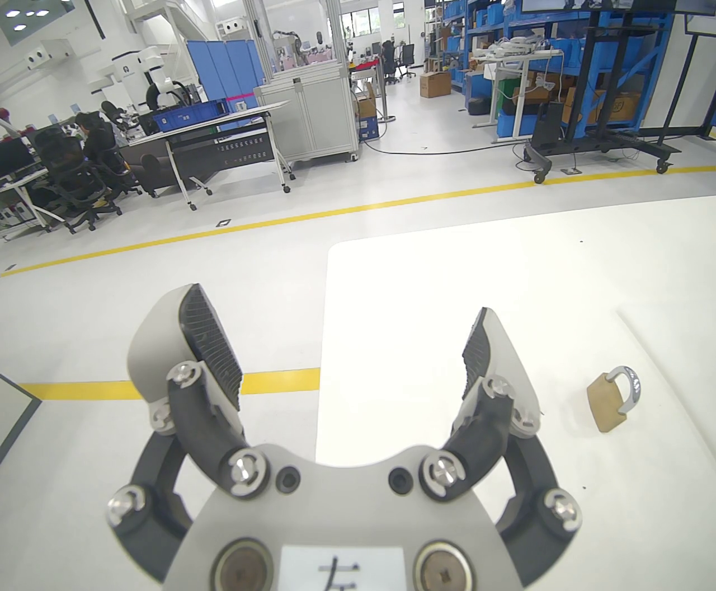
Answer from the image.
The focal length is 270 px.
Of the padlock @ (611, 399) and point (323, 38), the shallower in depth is the padlock @ (611, 399).
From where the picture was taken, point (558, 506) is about 61 millimeters away.
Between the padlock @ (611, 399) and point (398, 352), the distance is 202 millimeters.
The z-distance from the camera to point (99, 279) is 2153 millimeters.
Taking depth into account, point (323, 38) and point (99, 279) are 3224 millimeters apart.
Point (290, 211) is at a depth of 2447 millimeters.
